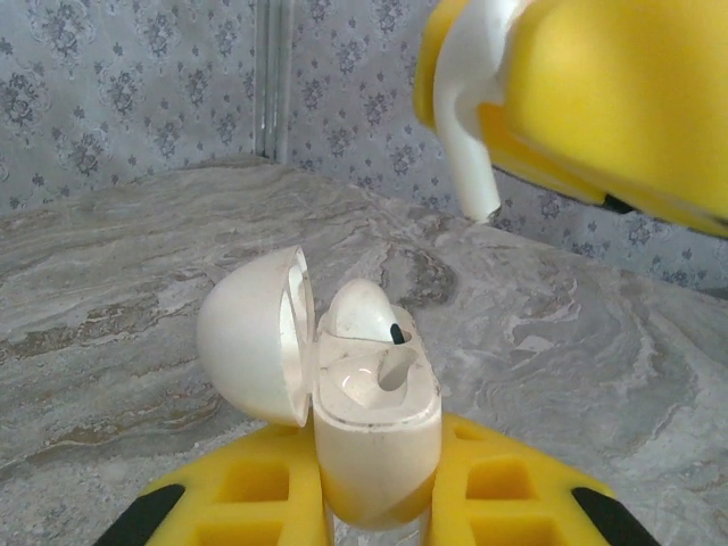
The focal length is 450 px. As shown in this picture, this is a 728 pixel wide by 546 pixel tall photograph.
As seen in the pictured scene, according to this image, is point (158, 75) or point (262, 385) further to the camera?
point (158, 75)

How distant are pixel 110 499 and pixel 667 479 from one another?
12.31 inches

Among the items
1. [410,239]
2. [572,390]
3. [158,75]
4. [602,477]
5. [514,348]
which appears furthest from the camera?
[158,75]

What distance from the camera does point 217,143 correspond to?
690 millimetres

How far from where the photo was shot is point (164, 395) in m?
0.271

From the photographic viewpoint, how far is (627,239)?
0.573 m

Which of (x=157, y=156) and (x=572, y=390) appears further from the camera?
(x=157, y=156)

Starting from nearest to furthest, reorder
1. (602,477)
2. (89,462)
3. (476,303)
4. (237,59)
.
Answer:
1. (89,462)
2. (602,477)
3. (476,303)
4. (237,59)

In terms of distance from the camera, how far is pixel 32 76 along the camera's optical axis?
17.36 inches

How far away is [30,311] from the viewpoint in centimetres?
31.8

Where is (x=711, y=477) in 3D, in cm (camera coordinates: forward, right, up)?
(27.6, 21.9, -12.7)

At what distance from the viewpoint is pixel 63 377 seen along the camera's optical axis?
0.270 m

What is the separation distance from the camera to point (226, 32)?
2.095 feet

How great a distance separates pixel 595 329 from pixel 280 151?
57.7 cm

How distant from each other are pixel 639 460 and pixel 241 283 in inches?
12.31

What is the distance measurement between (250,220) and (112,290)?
0.589 feet

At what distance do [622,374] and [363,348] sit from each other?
14.06 inches

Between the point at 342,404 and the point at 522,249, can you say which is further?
the point at 522,249

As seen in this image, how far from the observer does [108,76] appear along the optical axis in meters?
0.507

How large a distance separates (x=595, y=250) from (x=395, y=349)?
2.013 feet

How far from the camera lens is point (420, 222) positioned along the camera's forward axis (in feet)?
1.853

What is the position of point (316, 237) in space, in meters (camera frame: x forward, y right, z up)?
(0.487, -0.049, 0.039)

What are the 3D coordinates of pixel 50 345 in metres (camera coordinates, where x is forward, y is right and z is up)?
(0.292, -0.206, -0.048)
